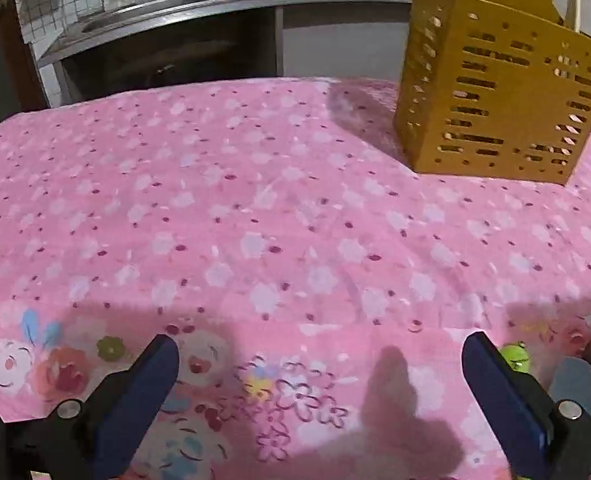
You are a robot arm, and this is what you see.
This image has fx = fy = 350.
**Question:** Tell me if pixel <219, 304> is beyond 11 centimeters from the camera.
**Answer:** yes

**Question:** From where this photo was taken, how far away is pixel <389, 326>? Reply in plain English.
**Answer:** Relative to the camera, pixel <389, 326> sits at a depth of 15.4 centimeters.

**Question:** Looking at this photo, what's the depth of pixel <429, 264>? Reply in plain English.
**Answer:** The distance between the lens and pixel <429, 264> is 17.8 centimeters.

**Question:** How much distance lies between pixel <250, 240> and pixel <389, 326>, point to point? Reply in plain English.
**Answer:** From pixel <250, 240> to pixel <389, 326> it is 8.7 centimeters.

